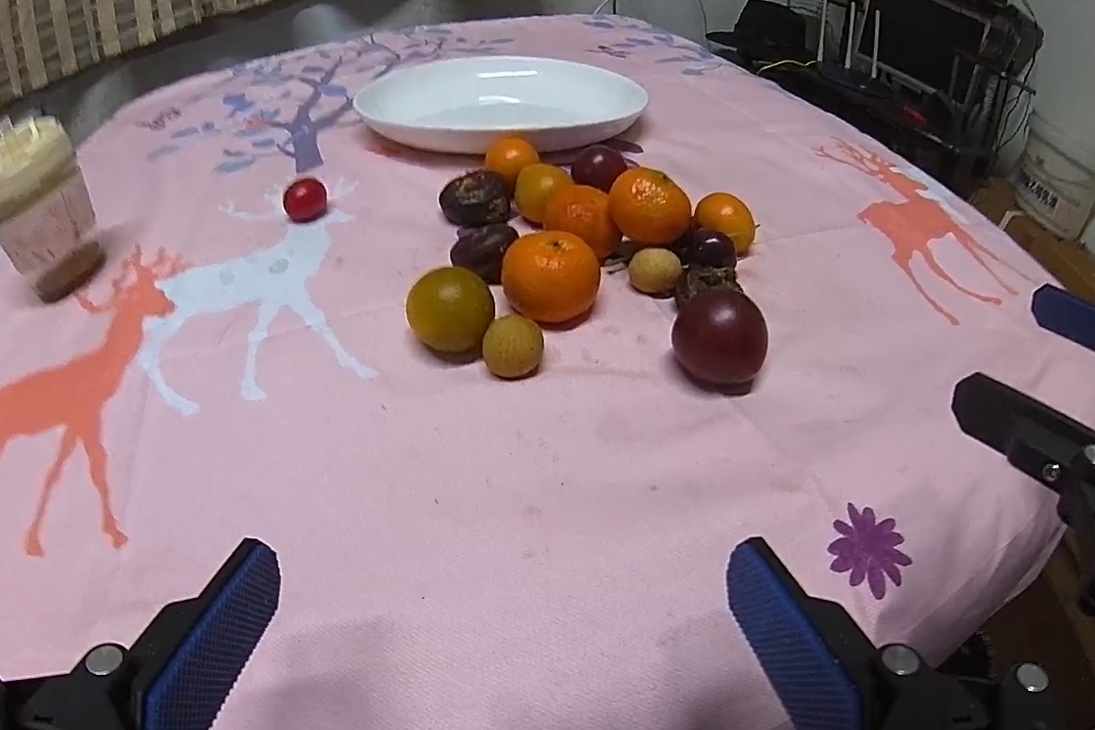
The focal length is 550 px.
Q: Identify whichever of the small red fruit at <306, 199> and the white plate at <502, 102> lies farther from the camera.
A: The white plate.
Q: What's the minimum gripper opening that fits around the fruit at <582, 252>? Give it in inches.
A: About 1.7 in.
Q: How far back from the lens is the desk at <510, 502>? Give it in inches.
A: About 7.1 in.
